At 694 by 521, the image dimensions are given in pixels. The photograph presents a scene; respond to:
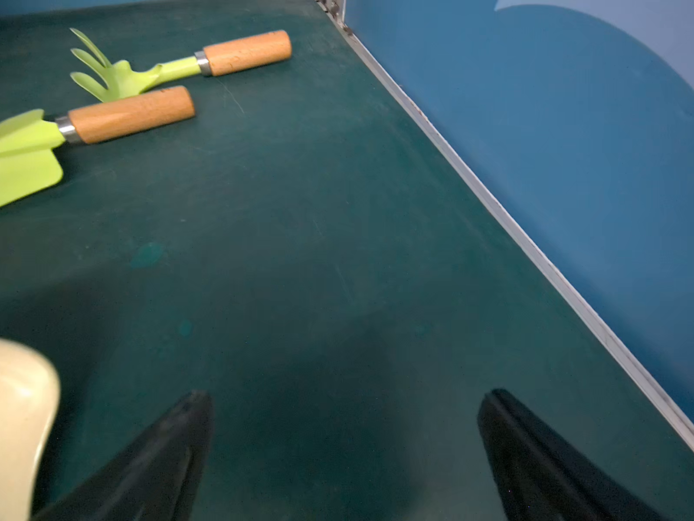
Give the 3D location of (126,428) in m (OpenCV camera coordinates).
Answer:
(-0.110, 0.078, 0.146)

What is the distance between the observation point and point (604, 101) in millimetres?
198

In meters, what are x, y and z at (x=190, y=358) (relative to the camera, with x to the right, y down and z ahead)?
(-0.089, 0.051, 0.165)

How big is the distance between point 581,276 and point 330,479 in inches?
9.27

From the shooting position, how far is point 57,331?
0.161 metres

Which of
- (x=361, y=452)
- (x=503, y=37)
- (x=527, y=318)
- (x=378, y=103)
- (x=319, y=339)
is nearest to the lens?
(x=361, y=452)

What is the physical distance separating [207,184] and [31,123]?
0.435ft

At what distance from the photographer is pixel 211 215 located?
0.688ft

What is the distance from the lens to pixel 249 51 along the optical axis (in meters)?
0.277

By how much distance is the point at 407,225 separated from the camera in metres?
0.231

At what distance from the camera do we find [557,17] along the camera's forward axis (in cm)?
20.5

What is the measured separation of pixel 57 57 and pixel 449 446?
17.54 inches

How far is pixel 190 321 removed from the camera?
17.4 centimetres

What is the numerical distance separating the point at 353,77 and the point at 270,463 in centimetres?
33.1

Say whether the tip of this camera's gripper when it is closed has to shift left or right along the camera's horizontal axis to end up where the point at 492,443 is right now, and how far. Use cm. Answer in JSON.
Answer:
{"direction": "right", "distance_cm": 4.7}

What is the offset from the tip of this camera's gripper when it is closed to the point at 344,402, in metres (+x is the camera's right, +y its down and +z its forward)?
(0.000, 0.027, 0.068)

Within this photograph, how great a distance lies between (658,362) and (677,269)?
65 millimetres

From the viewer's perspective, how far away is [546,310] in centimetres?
21.4

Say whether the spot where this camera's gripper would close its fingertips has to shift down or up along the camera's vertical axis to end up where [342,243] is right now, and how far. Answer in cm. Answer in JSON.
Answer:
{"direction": "up", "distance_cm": 5.9}

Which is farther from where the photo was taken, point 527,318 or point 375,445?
point 527,318

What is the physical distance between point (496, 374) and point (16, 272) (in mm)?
299

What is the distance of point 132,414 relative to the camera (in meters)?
0.149

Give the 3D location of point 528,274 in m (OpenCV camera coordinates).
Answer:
(0.138, 0.009, 0.227)

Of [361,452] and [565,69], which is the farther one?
[565,69]

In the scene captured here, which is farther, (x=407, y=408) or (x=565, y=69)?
(x=565, y=69)

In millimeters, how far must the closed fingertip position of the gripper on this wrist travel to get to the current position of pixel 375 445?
77

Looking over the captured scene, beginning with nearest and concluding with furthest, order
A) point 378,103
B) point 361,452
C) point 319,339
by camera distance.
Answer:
point 361,452 → point 319,339 → point 378,103
